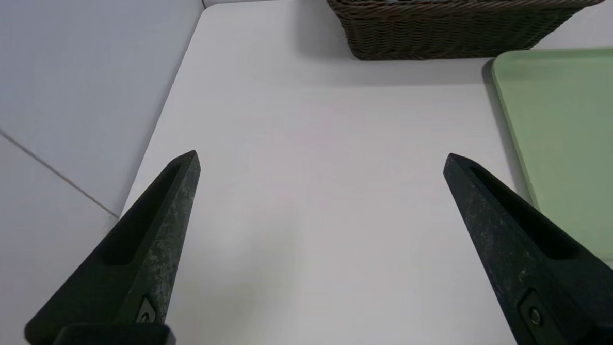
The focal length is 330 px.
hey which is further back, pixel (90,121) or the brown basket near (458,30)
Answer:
brown basket near (458,30)
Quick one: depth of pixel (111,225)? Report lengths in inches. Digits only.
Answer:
13.9
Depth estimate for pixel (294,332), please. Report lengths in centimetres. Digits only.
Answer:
28.2
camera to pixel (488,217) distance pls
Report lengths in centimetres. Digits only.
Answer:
9.6
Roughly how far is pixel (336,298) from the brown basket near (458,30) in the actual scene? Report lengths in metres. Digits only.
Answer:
0.329
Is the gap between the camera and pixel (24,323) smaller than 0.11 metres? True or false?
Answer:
False.
